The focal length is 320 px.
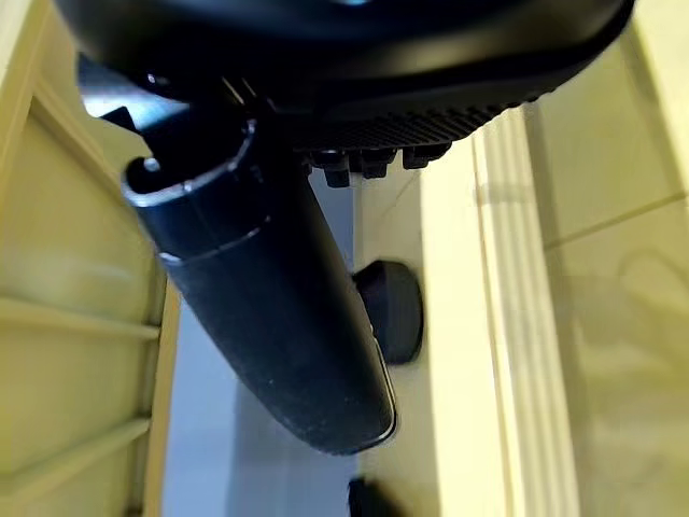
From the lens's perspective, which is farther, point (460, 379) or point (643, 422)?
point (643, 422)

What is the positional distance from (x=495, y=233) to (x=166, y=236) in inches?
10.19

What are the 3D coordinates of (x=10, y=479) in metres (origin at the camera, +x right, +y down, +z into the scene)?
(-0.269, 0.170, 0.254)

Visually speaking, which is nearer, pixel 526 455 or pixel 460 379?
pixel 526 455

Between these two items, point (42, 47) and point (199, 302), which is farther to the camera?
point (42, 47)

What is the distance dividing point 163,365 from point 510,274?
532 millimetres

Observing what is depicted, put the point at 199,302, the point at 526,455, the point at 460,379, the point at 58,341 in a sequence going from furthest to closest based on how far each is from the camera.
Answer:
the point at 58,341
the point at 460,379
the point at 526,455
the point at 199,302

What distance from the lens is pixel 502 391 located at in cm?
23.1

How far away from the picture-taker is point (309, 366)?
0.215ft

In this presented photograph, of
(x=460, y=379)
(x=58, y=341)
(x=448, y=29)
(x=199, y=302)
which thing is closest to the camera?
(x=448, y=29)

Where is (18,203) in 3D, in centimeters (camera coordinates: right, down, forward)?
(-25.8, -5.3, 25.6)

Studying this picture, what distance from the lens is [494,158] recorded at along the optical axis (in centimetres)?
28.2

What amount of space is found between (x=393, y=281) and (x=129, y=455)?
18.41 inches

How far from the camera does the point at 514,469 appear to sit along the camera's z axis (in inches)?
8.46

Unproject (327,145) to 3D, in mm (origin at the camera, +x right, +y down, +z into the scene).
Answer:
(-3, -26, 68)

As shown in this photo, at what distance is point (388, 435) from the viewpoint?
0.088 metres

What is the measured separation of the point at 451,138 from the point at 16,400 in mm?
376

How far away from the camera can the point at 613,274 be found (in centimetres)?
41.1

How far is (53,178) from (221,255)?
355mm

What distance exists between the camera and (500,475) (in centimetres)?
21.9

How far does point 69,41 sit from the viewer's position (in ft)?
0.885

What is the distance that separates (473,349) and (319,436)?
0.710ft

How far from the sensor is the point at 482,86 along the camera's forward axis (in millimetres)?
44
